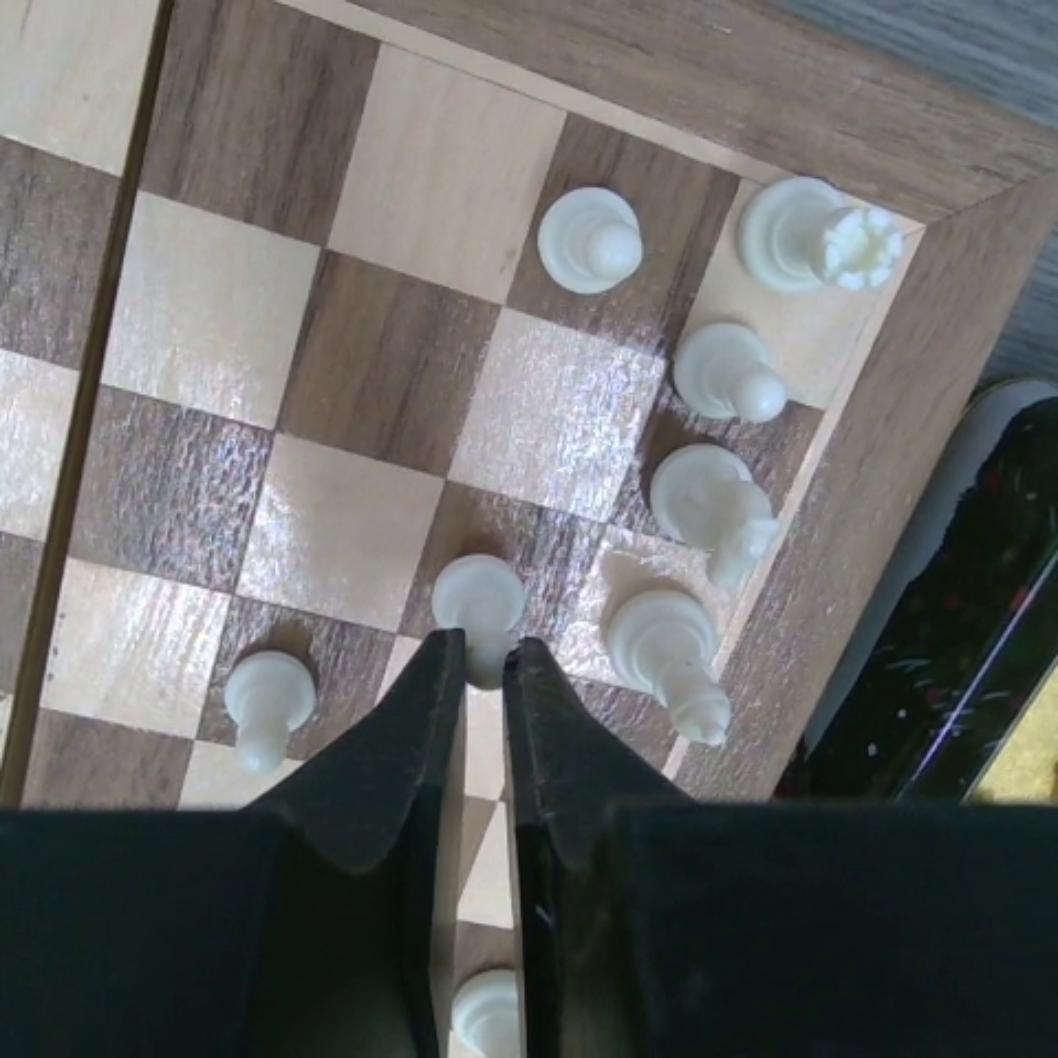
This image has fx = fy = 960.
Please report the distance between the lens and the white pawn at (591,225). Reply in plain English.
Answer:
Estimated at 14.5 cm.
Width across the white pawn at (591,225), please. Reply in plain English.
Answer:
I'd estimate 1.6 cm.
